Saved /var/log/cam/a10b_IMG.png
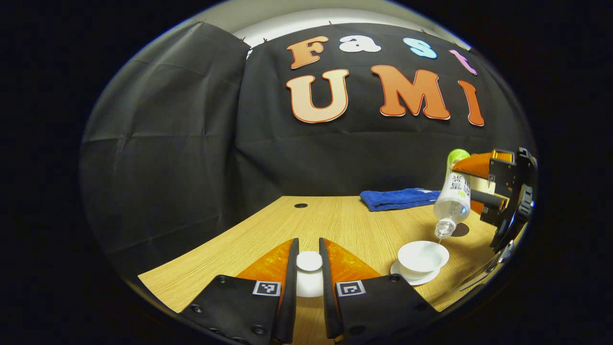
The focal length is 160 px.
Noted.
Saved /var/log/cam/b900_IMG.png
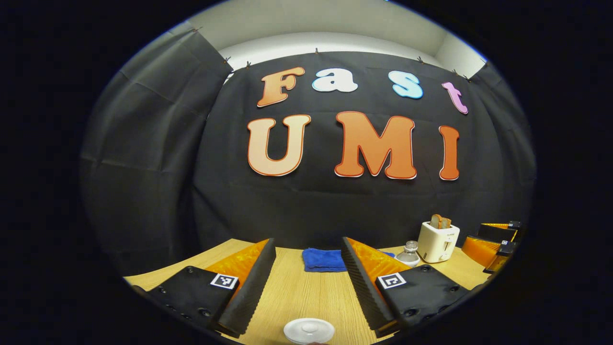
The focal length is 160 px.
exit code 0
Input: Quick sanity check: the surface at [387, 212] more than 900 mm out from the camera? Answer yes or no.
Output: no
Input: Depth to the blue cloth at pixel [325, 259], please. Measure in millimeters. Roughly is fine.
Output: 495 mm
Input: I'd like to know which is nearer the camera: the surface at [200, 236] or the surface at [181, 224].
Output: the surface at [181, 224]
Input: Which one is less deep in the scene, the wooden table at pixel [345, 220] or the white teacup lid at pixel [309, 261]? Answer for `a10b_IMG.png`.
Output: the white teacup lid
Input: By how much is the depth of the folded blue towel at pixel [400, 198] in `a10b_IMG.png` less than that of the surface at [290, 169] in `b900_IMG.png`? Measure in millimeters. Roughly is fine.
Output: 145 mm
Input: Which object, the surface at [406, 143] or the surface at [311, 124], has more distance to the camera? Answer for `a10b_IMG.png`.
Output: the surface at [311, 124]
